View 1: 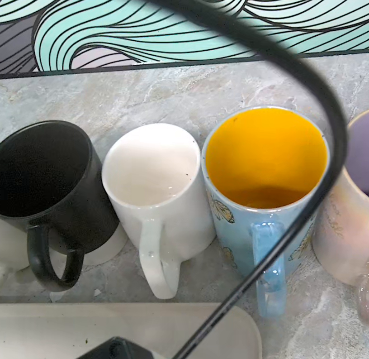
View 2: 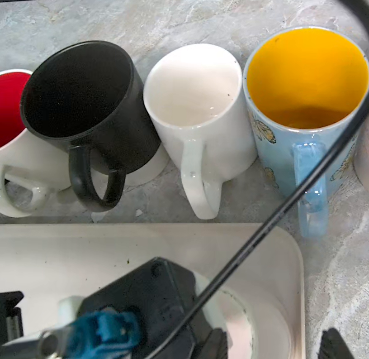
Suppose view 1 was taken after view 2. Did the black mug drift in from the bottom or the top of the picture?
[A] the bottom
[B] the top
B
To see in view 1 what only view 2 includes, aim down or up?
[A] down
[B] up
A
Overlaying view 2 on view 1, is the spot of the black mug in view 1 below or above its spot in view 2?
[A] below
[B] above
A
